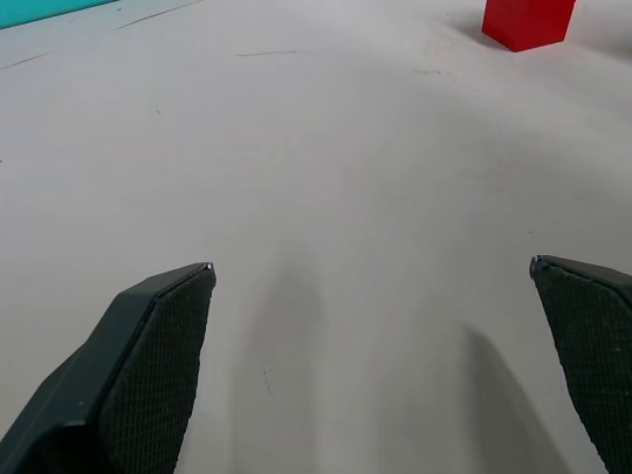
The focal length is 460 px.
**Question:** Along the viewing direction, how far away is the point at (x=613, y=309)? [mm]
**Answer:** about 70 mm

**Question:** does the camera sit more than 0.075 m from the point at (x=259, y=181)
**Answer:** yes

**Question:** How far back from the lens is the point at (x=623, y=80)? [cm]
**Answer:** about 20.8 cm

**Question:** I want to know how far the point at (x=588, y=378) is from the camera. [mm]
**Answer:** about 77 mm

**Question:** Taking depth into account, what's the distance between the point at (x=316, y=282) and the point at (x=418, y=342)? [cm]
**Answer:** about 3.5 cm

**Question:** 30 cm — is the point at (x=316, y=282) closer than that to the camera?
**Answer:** yes

